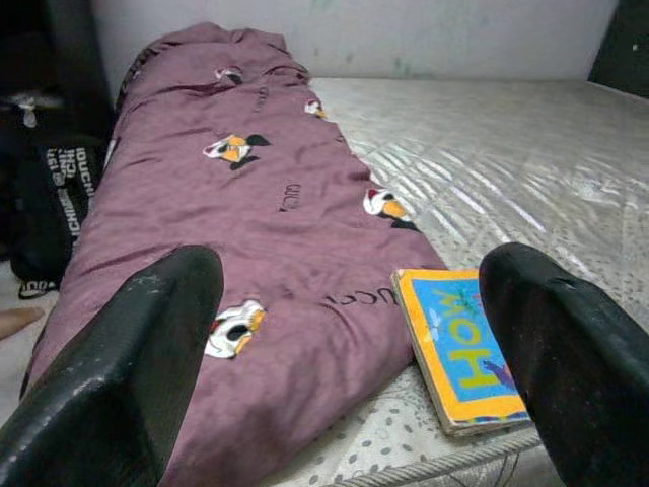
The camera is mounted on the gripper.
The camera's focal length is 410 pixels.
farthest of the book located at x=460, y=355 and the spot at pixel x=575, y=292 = book located at x=460, y=355
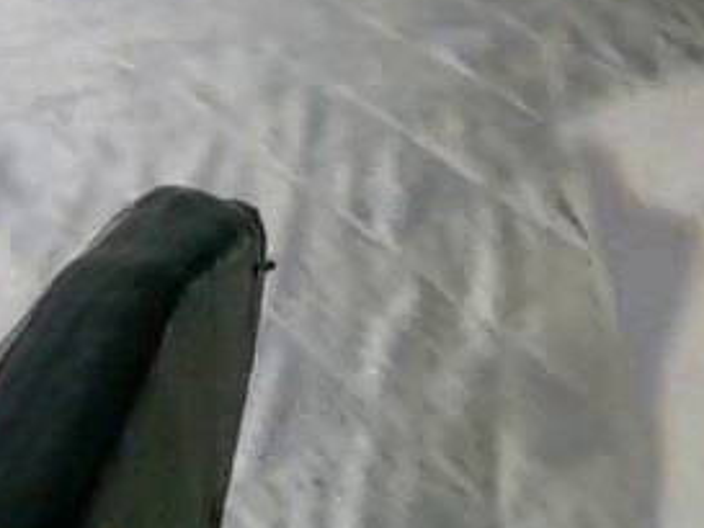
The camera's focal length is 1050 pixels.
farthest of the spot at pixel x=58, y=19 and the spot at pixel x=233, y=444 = spot at pixel x=58, y=19
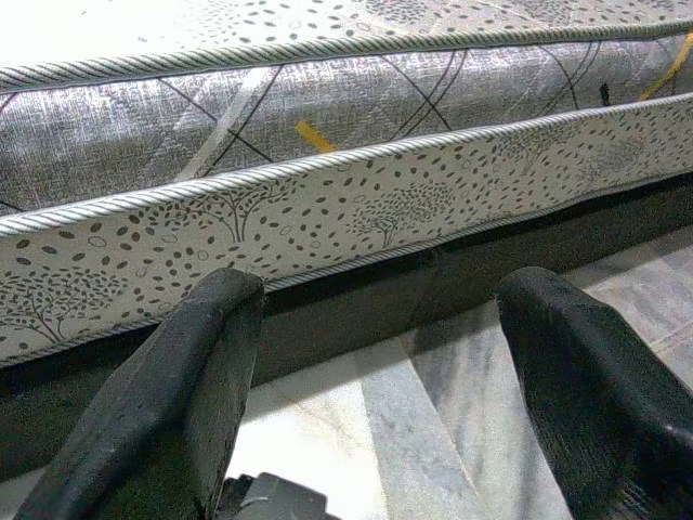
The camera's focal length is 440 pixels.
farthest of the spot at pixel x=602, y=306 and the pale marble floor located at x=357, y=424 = pale marble floor located at x=357, y=424
